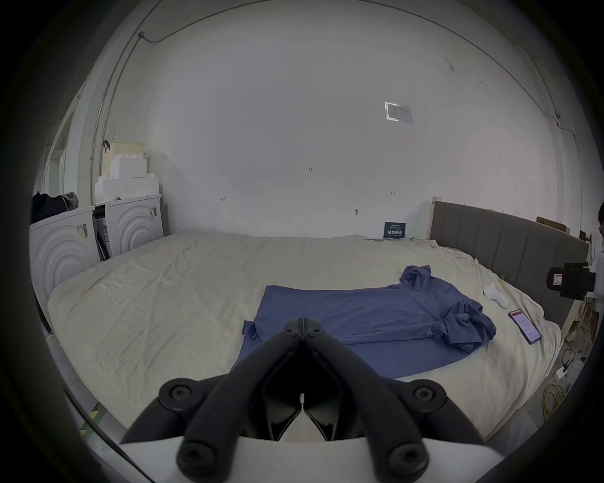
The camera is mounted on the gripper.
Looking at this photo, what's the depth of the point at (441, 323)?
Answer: Estimated at 13.1 inches.
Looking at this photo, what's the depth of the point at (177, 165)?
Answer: Estimated at 46.8 inches.
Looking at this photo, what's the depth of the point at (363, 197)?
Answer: Estimated at 45.9 inches.
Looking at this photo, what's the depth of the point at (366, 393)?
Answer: Estimated at 1.7 inches.
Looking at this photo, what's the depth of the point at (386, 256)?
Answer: Estimated at 31.7 inches.
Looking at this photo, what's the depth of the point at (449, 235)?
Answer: Estimated at 33.8 inches.
